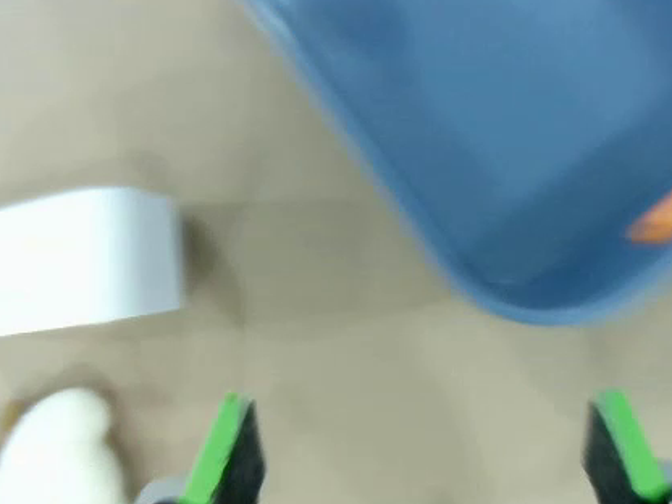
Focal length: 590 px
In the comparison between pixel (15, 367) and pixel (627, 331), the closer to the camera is pixel (627, 331).
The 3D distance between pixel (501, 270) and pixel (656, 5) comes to 15 centimeters.
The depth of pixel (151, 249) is 21 centimeters.
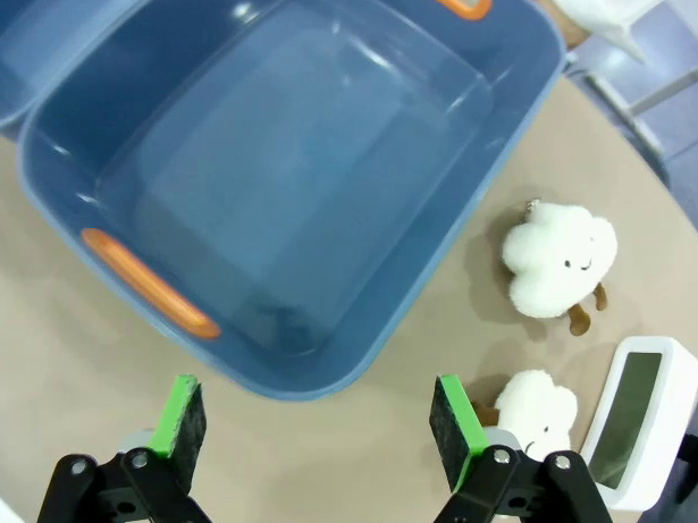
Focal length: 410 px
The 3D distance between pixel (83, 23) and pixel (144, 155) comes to 15 centimeters.
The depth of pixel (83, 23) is 25 centimeters.
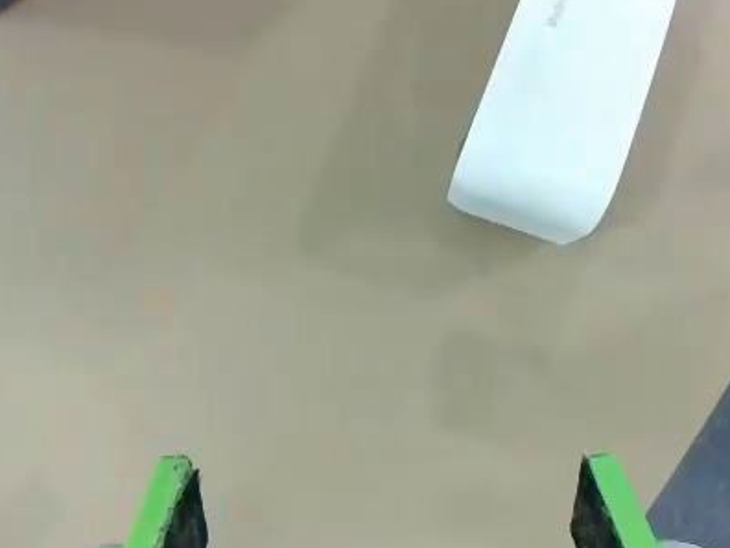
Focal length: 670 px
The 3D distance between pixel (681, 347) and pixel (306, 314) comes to 15 centimeters.
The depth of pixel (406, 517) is 26 centimeters.
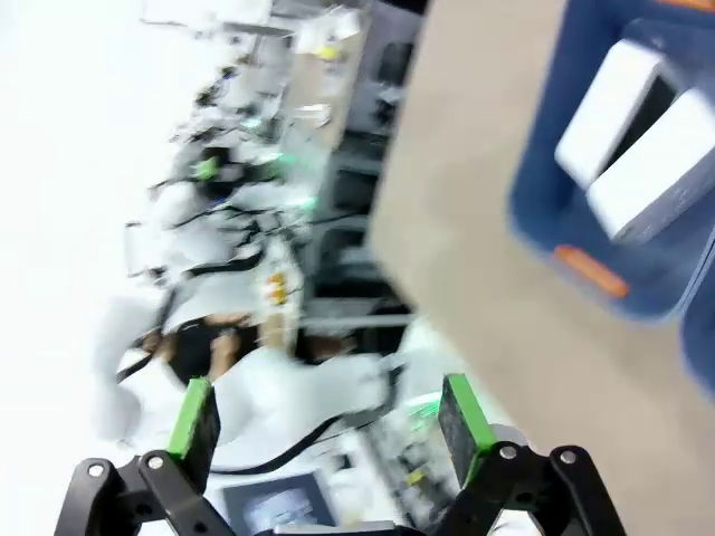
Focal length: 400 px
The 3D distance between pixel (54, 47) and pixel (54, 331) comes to 297 centimeters.
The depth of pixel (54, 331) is 307 centimeters.
